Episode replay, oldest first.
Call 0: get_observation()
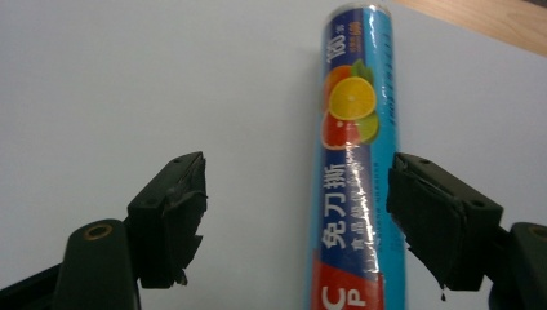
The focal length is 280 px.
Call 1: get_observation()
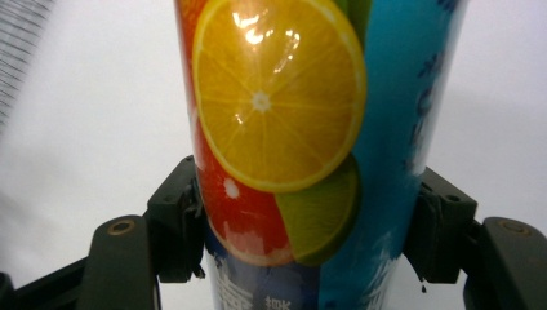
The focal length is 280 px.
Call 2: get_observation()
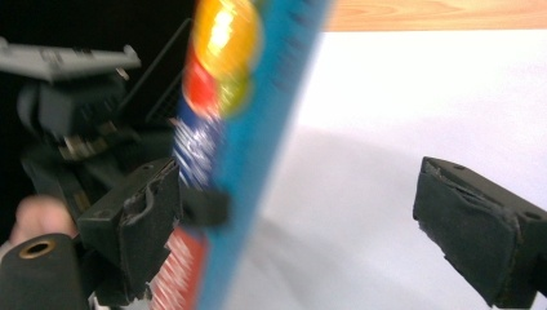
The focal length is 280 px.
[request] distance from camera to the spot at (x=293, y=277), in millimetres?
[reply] 274 millimeters
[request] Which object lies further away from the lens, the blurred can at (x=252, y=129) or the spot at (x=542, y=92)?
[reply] The spot at (x=542, y=92)
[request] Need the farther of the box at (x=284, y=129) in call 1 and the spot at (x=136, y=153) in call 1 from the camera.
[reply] The spot at (x=136, y=153) in call 1
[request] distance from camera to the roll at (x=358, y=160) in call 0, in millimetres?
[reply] 168 millimeters
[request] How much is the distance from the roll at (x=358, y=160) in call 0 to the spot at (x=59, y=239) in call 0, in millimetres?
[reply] 224 millimeters
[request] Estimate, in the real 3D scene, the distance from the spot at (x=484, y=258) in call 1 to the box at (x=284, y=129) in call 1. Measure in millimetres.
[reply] 54 millimeters
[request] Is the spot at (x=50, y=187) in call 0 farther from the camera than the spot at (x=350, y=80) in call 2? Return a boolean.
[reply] False
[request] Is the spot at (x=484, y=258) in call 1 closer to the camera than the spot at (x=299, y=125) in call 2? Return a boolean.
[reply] True
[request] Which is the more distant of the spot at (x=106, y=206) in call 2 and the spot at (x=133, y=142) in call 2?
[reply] The spot at (x=133, y=142) in call 2
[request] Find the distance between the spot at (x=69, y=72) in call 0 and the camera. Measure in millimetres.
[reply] 262 millimeters
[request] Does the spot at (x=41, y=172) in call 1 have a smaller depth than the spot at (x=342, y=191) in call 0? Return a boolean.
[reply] False
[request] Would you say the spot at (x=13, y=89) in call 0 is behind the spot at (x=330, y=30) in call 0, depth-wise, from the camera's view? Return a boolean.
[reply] True
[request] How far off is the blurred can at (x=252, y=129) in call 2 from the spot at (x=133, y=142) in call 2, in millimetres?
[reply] 104 millimeters
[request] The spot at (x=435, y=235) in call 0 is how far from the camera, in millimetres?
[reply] 74 millimeters
